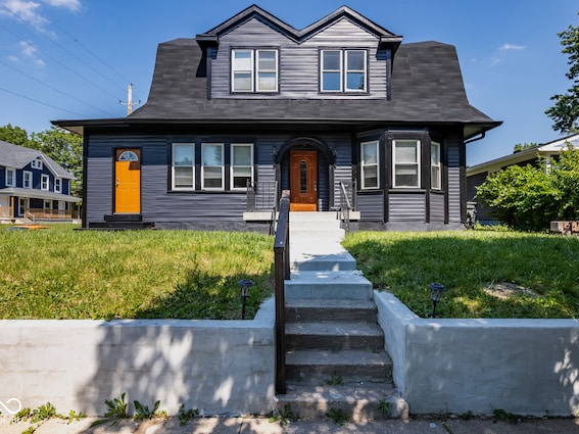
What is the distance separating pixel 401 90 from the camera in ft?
39.4

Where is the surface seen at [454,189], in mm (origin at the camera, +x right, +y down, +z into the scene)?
(5634, -944, 11357)

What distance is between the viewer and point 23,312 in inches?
134

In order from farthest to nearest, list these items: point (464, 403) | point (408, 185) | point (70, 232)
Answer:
1. point (408, 185)
2. point (70, 232)
3. point (464, 403)

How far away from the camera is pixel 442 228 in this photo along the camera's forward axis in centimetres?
1085

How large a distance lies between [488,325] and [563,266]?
2583mm

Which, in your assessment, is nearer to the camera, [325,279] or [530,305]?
[530,305]

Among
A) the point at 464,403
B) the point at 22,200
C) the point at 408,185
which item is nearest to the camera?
the point at 464,403

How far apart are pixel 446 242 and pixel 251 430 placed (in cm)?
516

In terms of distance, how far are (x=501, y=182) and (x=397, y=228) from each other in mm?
4511

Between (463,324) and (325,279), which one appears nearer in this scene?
(463,324)

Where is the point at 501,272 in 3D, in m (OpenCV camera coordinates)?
(2.74, 0.71, 4.29)

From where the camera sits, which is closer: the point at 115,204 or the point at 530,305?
the point at 530,305

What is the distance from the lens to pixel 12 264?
4.33 metres

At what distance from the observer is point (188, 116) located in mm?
10876

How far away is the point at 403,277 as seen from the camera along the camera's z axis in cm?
431

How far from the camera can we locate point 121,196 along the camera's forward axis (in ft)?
37.4

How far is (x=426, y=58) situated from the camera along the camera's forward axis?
12792mm

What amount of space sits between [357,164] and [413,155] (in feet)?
5.72

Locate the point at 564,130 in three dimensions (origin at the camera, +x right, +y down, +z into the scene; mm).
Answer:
(25887, -8190, 31258)

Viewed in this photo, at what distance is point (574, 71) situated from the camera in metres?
30.2

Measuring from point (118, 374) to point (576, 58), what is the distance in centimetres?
4149

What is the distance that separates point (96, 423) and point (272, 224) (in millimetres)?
7018
